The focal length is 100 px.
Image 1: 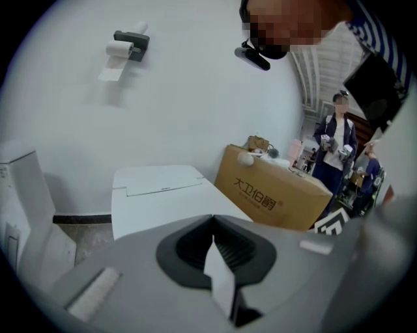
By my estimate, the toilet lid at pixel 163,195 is 31.2 cm from the camera.
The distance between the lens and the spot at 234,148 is 79.9 cm.
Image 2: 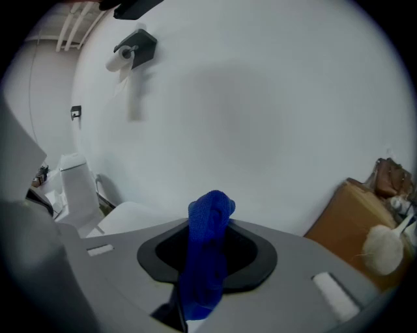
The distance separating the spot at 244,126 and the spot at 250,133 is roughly 2.5 cm.
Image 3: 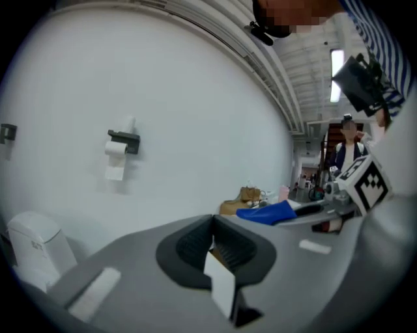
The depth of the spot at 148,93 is 51.9 cm.
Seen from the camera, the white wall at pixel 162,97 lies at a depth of 58.3 cm.
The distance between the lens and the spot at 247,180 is 122.4 cm.
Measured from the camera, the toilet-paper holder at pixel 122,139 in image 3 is 41.7 cm away.
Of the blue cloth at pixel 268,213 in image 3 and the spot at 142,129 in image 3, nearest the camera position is the blue cloth at pixel 268,213 in image 3.
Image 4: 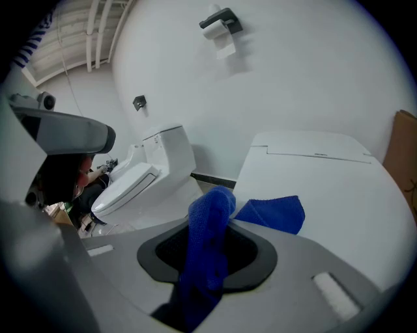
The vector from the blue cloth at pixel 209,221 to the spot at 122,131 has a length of 227.4 cm.
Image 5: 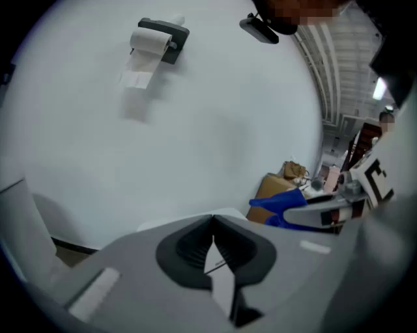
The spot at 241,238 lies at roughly 6.3 cm from the camera.
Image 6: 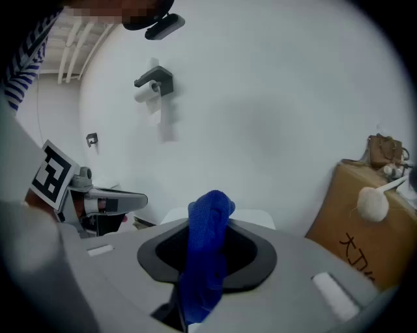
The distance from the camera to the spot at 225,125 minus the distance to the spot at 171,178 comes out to -17.5 cm.
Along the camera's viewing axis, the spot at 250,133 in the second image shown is 24.6 cm out.
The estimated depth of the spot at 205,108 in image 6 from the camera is 37.1 cm.
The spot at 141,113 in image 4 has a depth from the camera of 112.0 cm.
